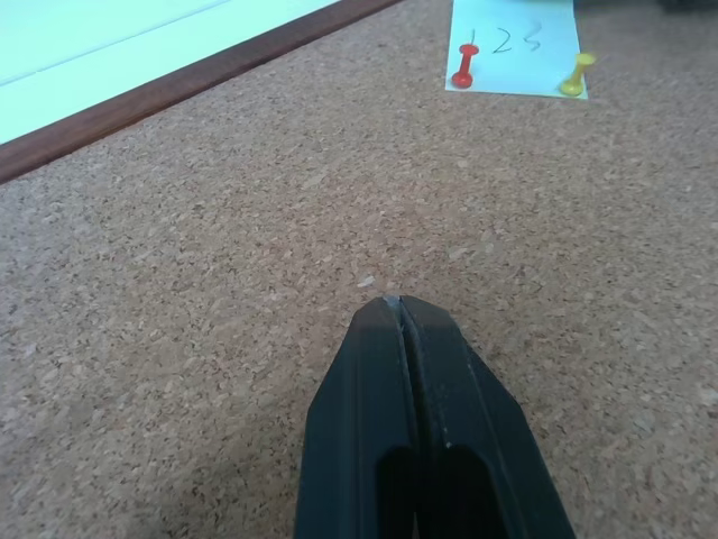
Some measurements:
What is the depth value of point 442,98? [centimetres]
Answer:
15.9 centimetres
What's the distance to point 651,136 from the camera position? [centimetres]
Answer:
14.2 centimetres
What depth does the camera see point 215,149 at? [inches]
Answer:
5.8 inches
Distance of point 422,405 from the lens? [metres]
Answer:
0.067 metres
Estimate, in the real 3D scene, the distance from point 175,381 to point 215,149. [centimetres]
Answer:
8.1 centimetres
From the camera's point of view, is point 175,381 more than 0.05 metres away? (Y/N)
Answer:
Y
